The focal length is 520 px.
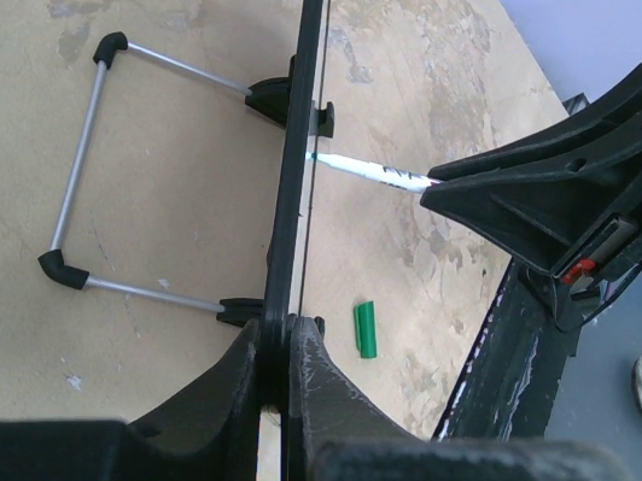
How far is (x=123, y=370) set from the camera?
0.270m

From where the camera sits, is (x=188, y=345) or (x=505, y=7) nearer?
(x=188, y=345)

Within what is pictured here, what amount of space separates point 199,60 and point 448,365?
12.12 inches

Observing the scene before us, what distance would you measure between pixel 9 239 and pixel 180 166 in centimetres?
10.8

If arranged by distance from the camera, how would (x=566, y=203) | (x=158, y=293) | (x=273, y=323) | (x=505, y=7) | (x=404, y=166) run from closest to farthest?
(x=273, y=323)
(x=566, y=203)
(x=158, y=293)
(x=404, y=166)
(x=505, y=7)

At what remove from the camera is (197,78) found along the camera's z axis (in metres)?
0.351

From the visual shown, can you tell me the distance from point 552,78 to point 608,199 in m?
0.605

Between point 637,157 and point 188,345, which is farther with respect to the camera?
point 188,345

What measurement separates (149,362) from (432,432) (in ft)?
0.765

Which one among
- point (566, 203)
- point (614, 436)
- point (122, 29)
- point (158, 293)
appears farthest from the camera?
point (614, 436)

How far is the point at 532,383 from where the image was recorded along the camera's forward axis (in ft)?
1.613

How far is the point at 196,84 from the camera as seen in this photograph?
13.73 inches

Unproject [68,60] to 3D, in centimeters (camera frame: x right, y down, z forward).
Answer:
(-14.7, -10.4, 29.6)

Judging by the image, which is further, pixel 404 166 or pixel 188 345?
pixel 404 166

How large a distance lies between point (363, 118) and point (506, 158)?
0.198 meters

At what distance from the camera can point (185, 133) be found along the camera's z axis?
0.333 meters

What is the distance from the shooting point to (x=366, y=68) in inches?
18.62

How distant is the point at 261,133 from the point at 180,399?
11.97 inches

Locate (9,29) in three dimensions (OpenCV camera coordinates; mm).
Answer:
(-172, -116, 279)

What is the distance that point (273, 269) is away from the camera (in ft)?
0.389

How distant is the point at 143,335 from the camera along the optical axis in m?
0.281

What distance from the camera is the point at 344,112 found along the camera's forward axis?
0.439 meters

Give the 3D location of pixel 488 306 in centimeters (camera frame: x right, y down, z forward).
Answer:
(15.8, 6.3, 49.4)
